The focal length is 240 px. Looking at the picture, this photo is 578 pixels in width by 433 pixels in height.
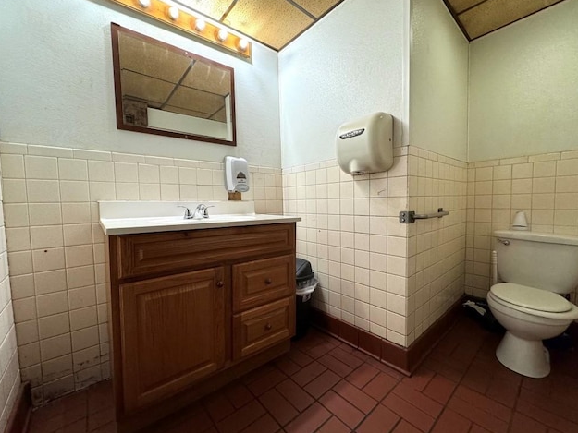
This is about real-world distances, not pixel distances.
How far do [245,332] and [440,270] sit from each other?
1307 millimetres

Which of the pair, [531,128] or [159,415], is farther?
[531,128]

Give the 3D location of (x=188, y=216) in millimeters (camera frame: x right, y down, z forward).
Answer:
(-585, -1, 1396)

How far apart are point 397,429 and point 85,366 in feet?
4.90

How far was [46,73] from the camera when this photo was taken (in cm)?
112

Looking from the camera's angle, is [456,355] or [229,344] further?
[456,355]

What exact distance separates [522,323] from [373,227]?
0.87m

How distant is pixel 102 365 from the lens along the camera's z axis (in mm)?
1269

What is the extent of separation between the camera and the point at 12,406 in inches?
37.3

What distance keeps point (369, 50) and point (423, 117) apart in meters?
0.49

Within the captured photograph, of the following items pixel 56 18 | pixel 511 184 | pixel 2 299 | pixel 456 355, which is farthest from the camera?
pixel 511 184

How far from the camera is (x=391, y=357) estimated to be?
1331 millimetres

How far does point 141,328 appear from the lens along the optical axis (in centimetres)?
93

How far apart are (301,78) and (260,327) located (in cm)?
169

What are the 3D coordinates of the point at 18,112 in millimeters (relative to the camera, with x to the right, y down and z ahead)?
(-1196, -462, 1065)

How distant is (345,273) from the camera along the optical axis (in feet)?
5.12

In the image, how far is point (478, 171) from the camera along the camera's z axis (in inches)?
72.3

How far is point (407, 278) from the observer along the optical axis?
49.0 inches

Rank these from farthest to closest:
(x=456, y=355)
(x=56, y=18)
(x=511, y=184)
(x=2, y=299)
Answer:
(x=511, y=184), (x=456, y=355), (x=56, y=18), (x=2, y=299)

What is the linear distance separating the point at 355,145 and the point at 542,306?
124 centimetres

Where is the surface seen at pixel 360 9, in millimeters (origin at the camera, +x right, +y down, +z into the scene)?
(411, -1194, 1365)

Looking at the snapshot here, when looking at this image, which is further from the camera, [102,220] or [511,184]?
[511,184]

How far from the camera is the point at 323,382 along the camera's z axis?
1.24 meters
